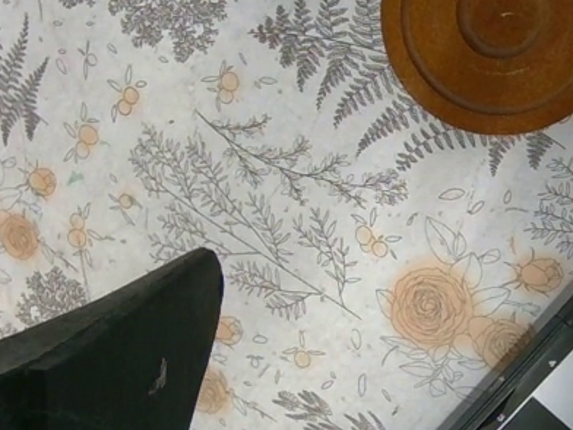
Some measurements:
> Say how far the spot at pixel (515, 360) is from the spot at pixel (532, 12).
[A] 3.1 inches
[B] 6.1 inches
[B] 6.1 inches
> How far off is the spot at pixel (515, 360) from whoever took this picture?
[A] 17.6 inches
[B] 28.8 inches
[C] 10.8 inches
[C] 10.8 inches
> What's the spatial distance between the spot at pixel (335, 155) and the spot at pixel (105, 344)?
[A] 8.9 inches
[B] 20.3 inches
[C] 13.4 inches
[A] 8.9 inches
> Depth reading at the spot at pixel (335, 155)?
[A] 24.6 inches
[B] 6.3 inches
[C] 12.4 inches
[C] 12.4 inches
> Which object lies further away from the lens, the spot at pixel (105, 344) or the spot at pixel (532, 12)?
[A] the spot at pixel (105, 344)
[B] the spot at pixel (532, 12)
[B] the spot at pixel (532, 12)
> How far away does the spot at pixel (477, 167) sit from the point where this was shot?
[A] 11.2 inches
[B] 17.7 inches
[A] 11.2 inches
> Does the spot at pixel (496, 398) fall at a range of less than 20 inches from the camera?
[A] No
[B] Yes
[B] Yes
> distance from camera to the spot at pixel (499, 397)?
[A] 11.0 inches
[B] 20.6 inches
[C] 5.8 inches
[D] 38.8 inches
[A] 11.0 inches
